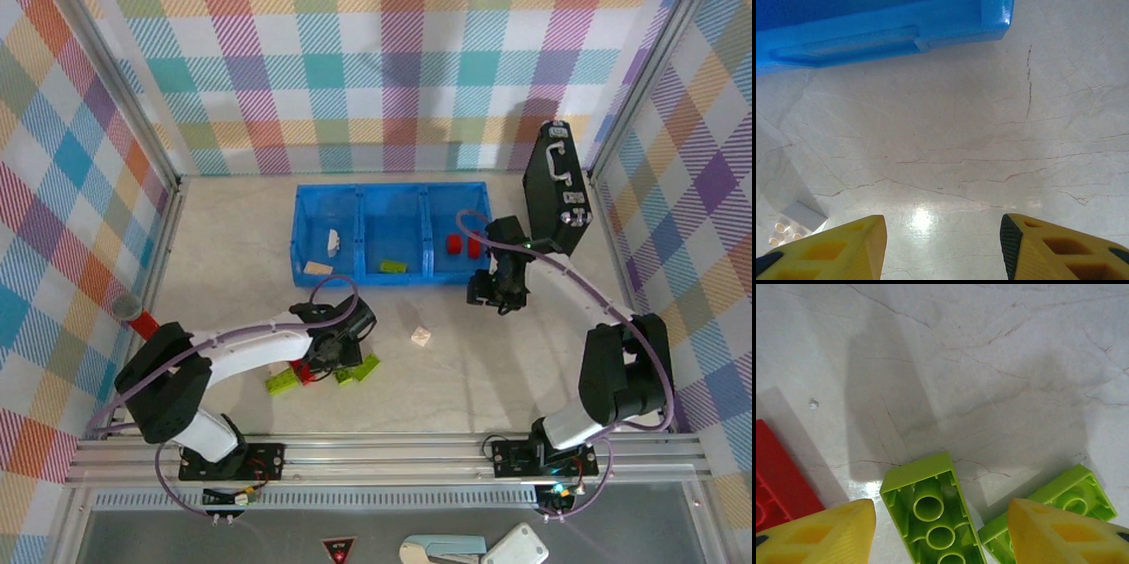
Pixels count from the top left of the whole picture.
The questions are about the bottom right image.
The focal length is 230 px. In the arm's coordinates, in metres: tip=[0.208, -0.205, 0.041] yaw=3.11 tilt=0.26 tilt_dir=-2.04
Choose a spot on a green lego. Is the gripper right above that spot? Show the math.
Green lego: pixel (931, 508)
Spot straight below the gripper: (939, 504)
Gap right in the image ~ -0.003 m
Gap up in the image ~ -0.004 m
Image right, in the arm's axes = (cos(yaw), sin(yaw)) = (cos(3.11), sin(3.11)) = (-1.000, 0.032)
Image up, in the arm's axes = (-sin(yaw), cos(yaw)) = (-0.032, -1.000)
Move = gap right * image right + gap up * image up = -0.003 * (-1.000, 0.032) + (-0.004) * (-0.032, -1.000) = (0.003, 0.004) m
New position = tip + move = (0.208, -0.205) + (0.003, 0.004) = (0.211, -0.201) m
Length of the move = sqrt(0.003**2 + 0.004**2) = 0.005 m
Lined up (within 0.02 m)? 0.005 < 0.02, so yes
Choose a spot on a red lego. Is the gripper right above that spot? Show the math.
Red lego: pixel (776, 482)
Spot straight below the gripper: (939, 504)
Gap right in the image ~ -0.066 m
Gap up in the image ~ 0.012 m
Image right, in the arm's axes = (cos(yaw), sin(yaw)) = (cos(3.11), sin(3.11)) = (-1.000, 0.032)
Image up, in the arm's axes = (-sin(yaw), cos(yaw)) = (-0.032, -1.000)
Move = gap right * image right + gap up * image up = -0.066 * (-1.000, 0.032) + 0.012 * (-0.032, -1.000) = (0.066, -0.014) m
New position = tip + move = (0.208, -0.205) + (0.066, -0.014) = (0.274, -0.219) m
Length of the move = sqrt(0.066**2 + (-0.014)**2) = 0.067 m
Lined up (within 0.02 m)? 0.067 >= 0.02, so no
